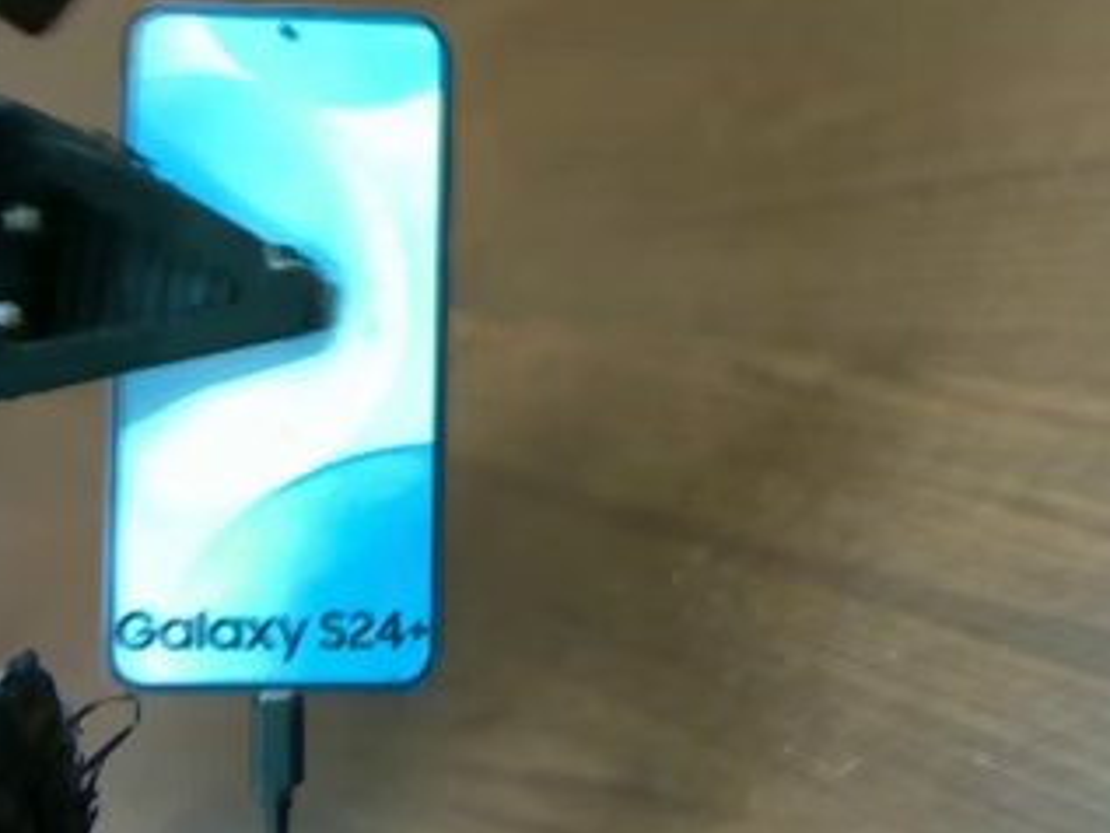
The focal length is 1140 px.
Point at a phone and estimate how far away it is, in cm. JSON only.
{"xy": [271, 505], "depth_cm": 25.9}
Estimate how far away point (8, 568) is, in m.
0.756
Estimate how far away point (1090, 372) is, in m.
0.363
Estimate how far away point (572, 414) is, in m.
0.498
